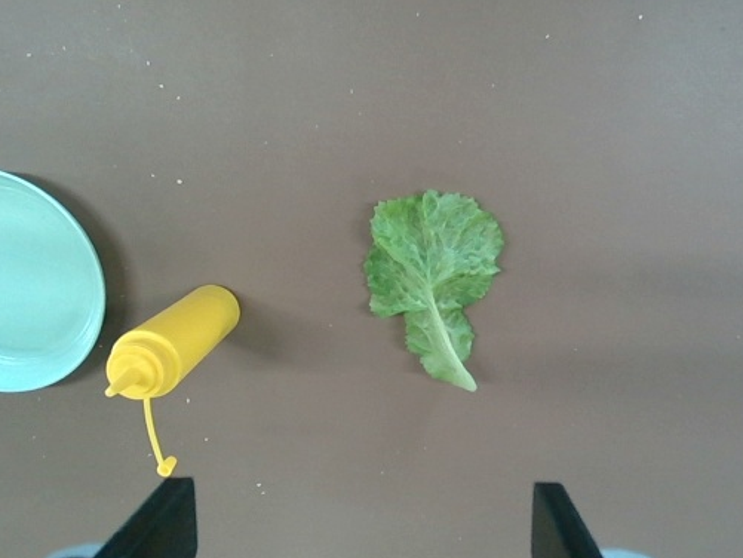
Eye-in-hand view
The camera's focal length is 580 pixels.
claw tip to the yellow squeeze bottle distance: 0.254 metres
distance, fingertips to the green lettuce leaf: 0.323 metres
